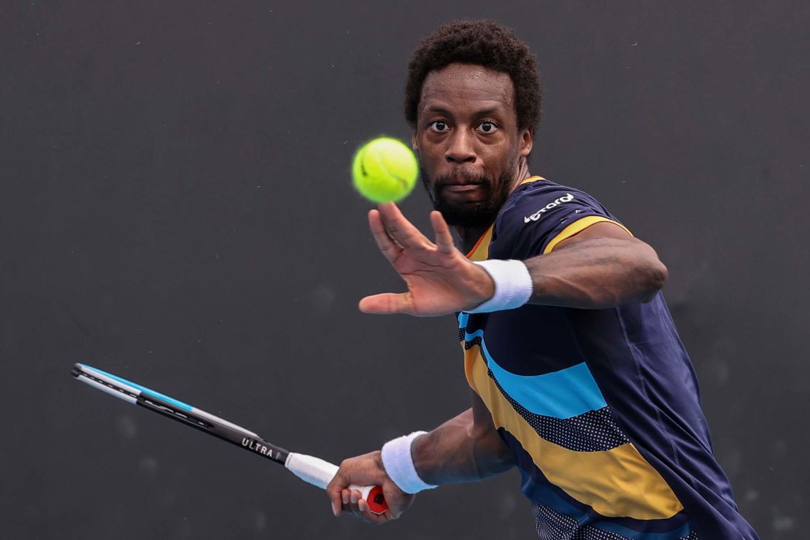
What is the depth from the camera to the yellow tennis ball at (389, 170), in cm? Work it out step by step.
Edges: (350, 170), (419, 170)
True span across the view: about 9.9 cm
Span in pixels = 419 - 350 = 69 px
Focal length: about 7630 px
Distance from the camera = focal length * true span / span in pixels = 7630 * 9.9 / 69 = 1094.7 cm
